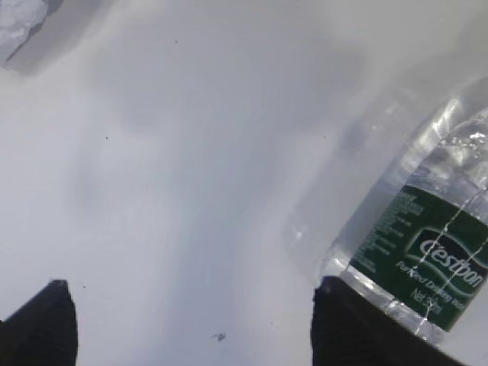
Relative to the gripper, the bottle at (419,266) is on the right.
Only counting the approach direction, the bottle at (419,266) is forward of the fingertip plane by 0.087m.
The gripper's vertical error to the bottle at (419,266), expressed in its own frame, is 0.051m down.
